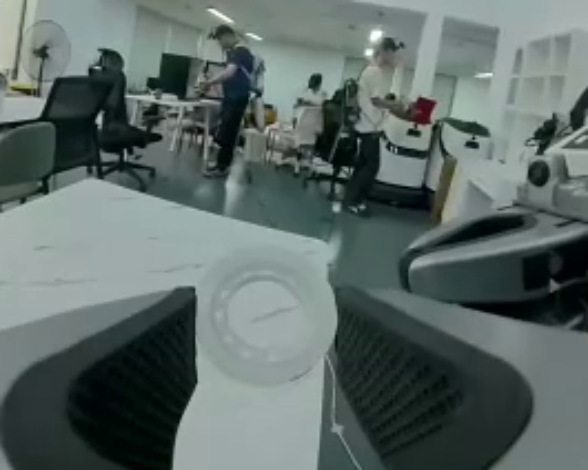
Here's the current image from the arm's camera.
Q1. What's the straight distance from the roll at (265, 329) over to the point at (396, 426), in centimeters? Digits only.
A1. 48.8

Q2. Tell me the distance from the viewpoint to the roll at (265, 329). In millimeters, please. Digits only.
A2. 557

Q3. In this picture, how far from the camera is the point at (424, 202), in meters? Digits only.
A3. 3.745

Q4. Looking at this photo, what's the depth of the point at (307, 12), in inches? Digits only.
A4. 172.1

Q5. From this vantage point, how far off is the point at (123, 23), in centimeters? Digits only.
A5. 483.1

